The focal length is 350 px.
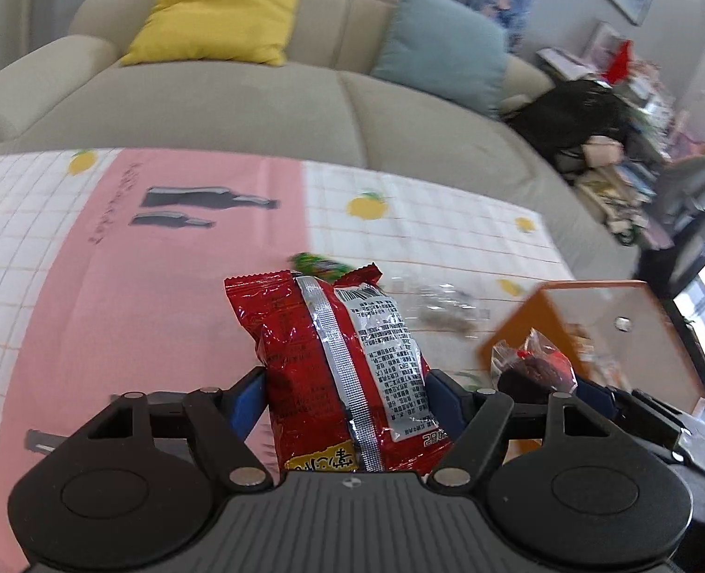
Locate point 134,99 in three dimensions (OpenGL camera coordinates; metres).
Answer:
(-0.439, 0.379, -0.524)

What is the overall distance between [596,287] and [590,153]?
841mm

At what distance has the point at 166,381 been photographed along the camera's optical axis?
9.86 inches

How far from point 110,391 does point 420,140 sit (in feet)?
2.369

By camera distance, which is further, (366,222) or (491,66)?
(491,66)

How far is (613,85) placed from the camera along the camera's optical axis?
1136 mm

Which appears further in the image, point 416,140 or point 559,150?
point 559,150

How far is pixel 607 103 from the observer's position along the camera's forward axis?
812 mm

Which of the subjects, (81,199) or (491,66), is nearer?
(81,199)

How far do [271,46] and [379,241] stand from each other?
0.705m

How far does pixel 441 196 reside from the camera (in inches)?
22.65

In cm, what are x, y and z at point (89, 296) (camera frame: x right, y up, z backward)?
(-25.9, -0.9, -27.0)

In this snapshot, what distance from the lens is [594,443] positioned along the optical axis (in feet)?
0.197

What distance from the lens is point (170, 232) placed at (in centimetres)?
35.3

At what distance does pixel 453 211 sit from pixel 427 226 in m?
0.089

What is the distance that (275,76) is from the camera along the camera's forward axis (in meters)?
0.719

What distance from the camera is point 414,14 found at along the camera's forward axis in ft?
2.831

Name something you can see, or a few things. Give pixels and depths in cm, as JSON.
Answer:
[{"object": "table", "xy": [163, 280], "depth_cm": 31.1}]
